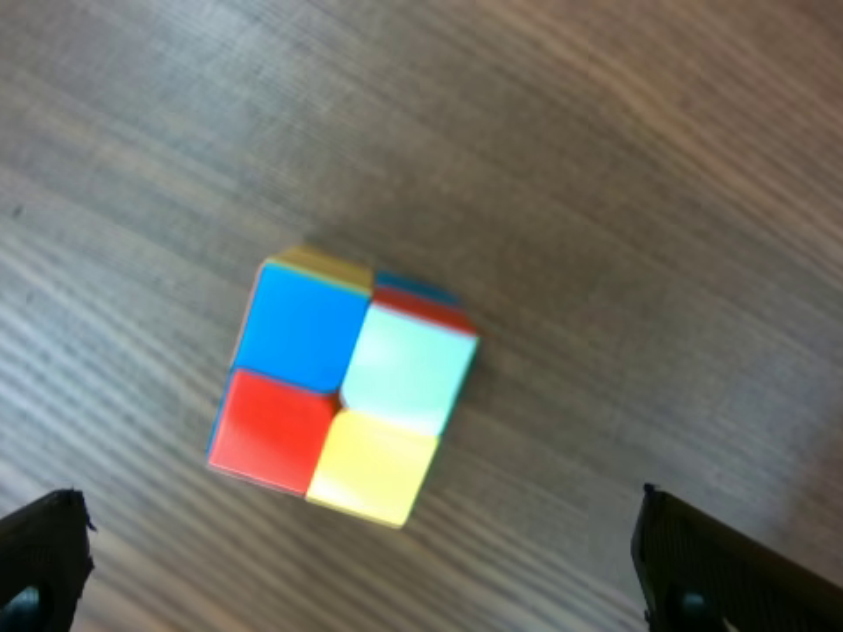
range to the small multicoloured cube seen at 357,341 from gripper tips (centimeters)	4.0
